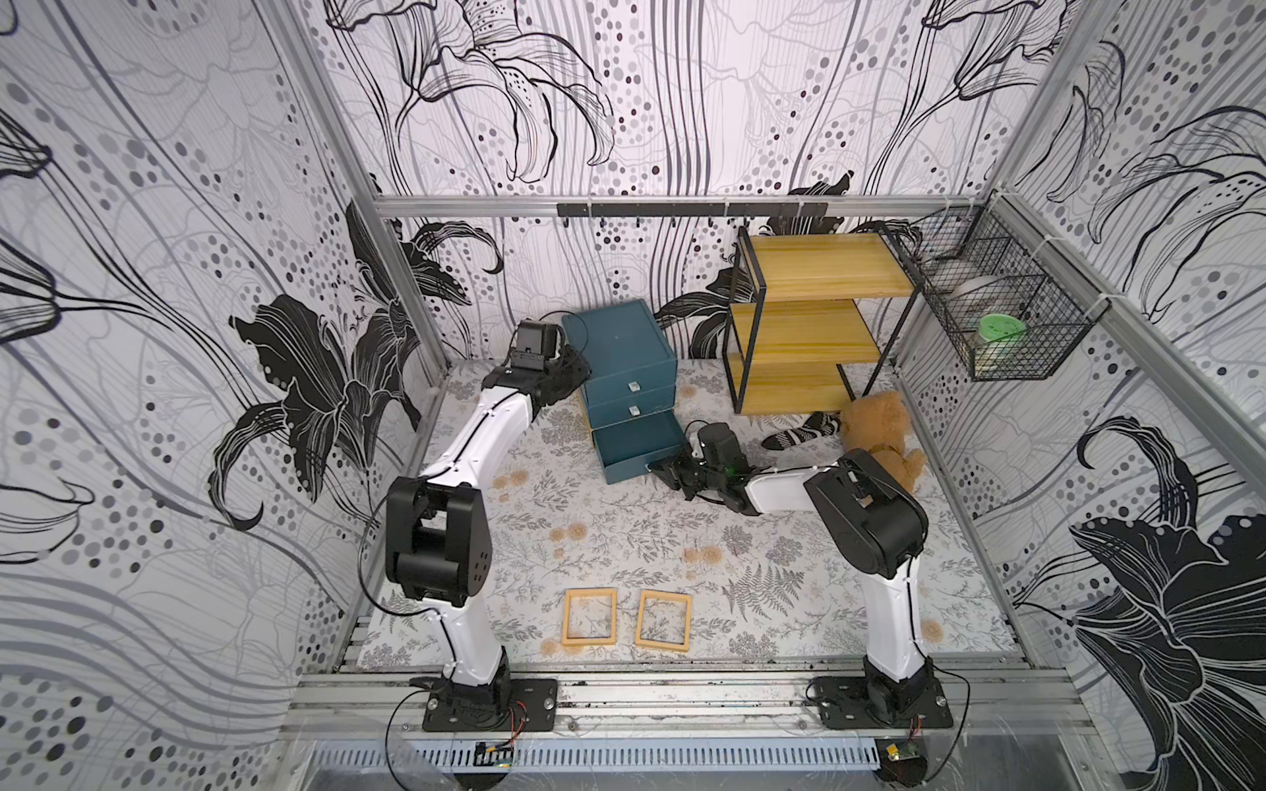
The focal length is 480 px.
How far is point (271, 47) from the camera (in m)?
0.708
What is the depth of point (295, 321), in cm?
75.5
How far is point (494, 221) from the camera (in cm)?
98.1
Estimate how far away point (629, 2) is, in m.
0.718
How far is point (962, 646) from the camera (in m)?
0.804
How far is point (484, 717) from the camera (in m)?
0.691
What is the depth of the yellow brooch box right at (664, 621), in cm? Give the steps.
Edges: (637, 621), (692, 621)
True size ≈ 9.3 cm
Size in pixels = 692 - 637 = 55 px
Distance = focal length × true size / size in pixels = 480 × 9.3 / 55 = 81.2 cm
